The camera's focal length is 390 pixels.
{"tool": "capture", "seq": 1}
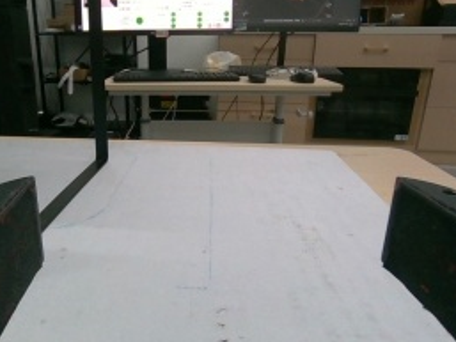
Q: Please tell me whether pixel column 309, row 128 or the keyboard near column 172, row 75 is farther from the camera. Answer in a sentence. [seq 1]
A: My answer is pixel column 309, row 128.
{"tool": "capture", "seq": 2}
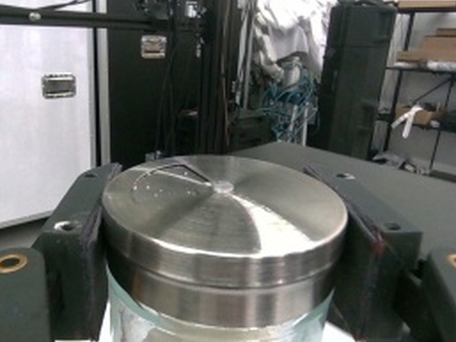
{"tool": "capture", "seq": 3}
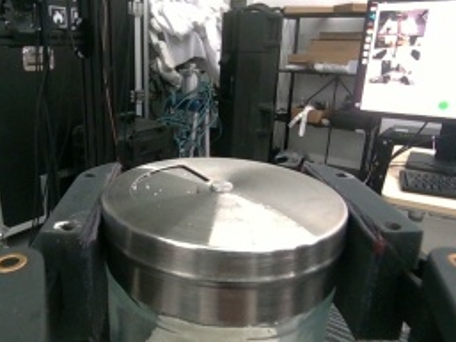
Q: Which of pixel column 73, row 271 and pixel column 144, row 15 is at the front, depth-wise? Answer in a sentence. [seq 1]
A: Pixel column 73, row 271 is in front.
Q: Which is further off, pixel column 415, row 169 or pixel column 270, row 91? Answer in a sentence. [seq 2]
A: My answer is pixel column 415, row 169.
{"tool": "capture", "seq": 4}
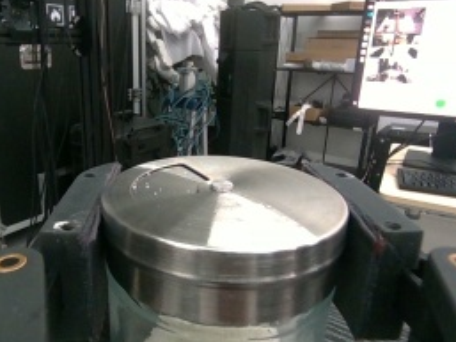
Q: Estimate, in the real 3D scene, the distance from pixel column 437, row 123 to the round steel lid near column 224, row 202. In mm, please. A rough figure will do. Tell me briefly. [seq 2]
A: Best guess: 2975 mm.
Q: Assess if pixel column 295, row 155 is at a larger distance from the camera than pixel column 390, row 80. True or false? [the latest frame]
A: True
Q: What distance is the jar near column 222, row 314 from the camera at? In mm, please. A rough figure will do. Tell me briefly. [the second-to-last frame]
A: Roughly 68 mm from the viewpoint.
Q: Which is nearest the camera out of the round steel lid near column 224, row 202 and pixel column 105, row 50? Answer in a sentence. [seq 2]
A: The round steel lid near column 224, row 202 is nearer the lens.
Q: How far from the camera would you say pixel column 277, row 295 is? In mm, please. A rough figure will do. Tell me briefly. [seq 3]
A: Roughly 69 mm from the viewpoint.
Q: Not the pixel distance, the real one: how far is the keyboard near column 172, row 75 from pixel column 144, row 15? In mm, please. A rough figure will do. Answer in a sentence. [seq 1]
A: I'd say 293 mm.
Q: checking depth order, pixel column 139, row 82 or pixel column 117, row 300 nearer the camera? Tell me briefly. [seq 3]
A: Closer: pixel column 117, row 300
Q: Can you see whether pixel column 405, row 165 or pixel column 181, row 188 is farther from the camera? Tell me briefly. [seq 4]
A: Probably pixel column 405, row 165.
